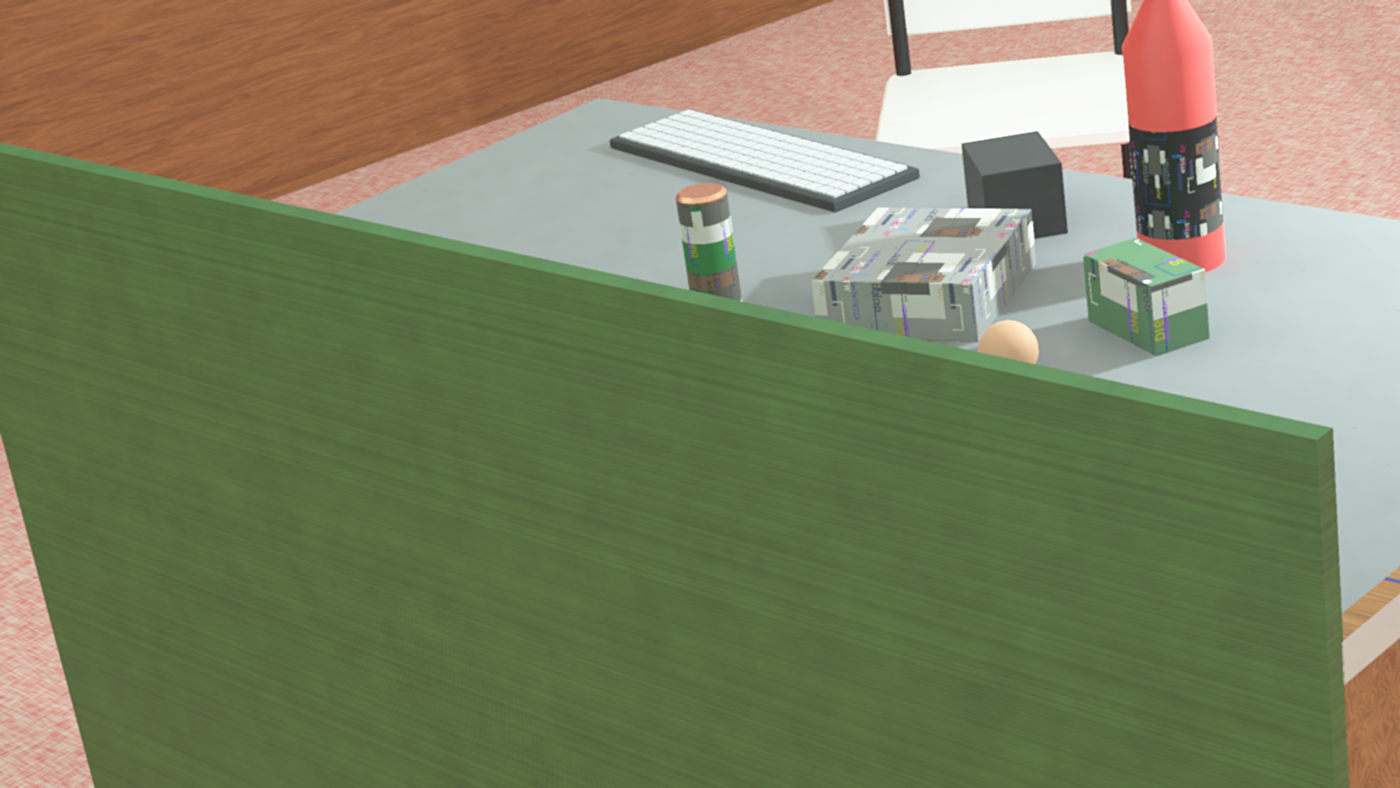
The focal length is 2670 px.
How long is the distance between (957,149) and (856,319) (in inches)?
66.88

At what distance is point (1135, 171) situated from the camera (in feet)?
8.833

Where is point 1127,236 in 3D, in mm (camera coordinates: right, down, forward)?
(452, -167, 2828)

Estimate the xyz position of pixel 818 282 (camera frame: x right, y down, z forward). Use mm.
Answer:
(118, -111, 2664)

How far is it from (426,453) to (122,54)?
3.531m

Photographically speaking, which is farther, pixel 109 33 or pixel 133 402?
pixel 109 33

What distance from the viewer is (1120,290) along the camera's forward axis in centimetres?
255.7

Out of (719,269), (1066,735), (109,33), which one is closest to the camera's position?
(1066,735)

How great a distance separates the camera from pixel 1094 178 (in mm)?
3005

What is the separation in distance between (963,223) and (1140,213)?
0.594ft

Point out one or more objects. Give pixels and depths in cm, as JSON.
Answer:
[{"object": "box", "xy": [1017, 179], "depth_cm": 282.9}, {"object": "ball", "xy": [1010, 342], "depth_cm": 249.4}]

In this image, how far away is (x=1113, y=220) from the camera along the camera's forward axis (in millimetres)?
2876

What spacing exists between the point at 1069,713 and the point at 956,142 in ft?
7.972

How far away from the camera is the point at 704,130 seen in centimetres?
330.6

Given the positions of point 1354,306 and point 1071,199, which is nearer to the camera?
point 1354,306

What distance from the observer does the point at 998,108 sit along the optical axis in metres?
4.439

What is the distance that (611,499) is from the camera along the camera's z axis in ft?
7.409

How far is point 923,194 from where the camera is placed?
9.955 feet
